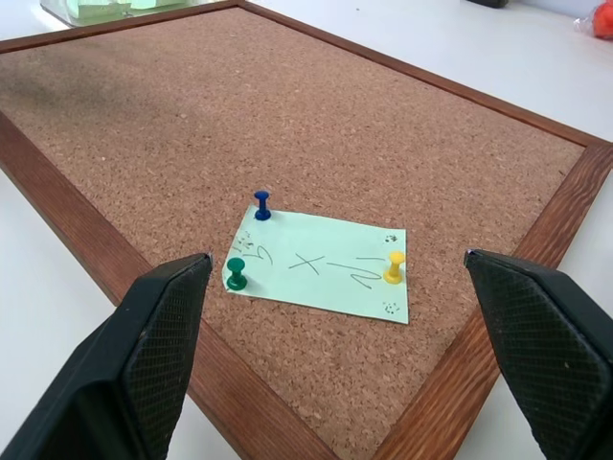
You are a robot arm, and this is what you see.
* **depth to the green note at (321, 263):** 161 mm
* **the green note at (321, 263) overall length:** 76 mm
